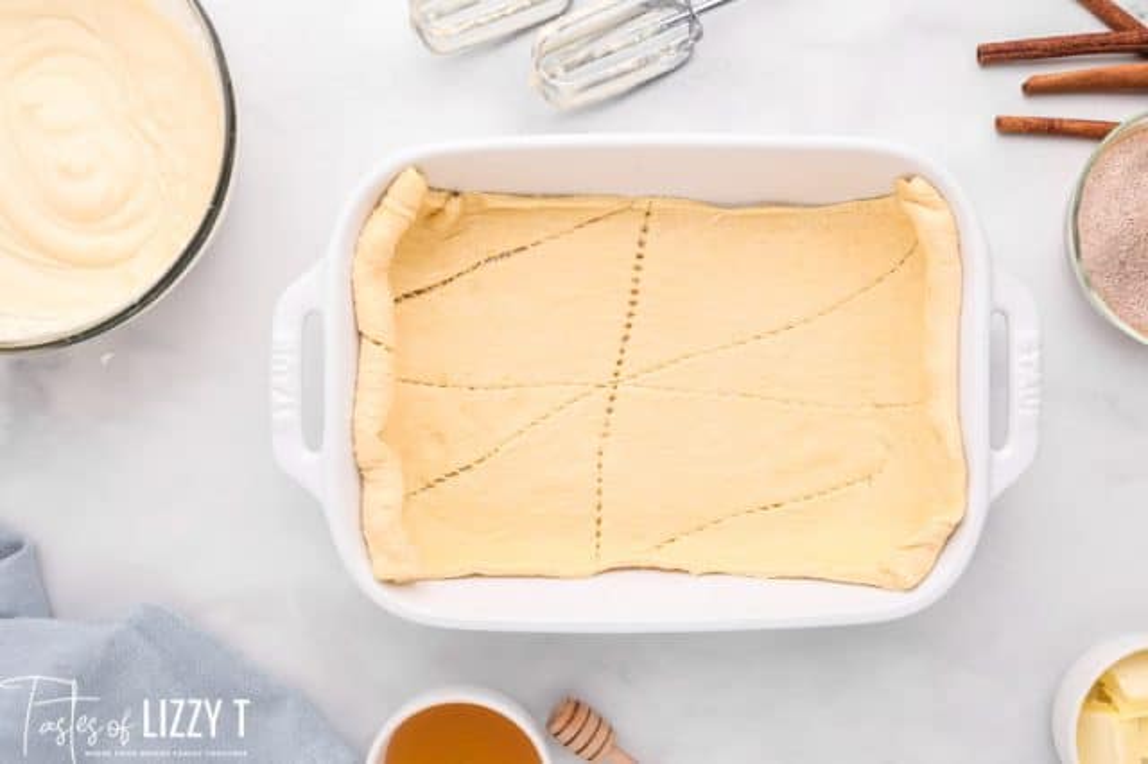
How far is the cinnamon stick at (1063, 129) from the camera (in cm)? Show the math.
Edges: (994, 124), (1112, 131)
Real span ≈ 8.4 cm
Span in the image = √((1112 - 994)² + (131 - 124)²) = 118 px
Focal length ≈ 1260 px
Distance = focal length × real span / span in the image = 1260 × 8.4 / 118 = 89.7 cm
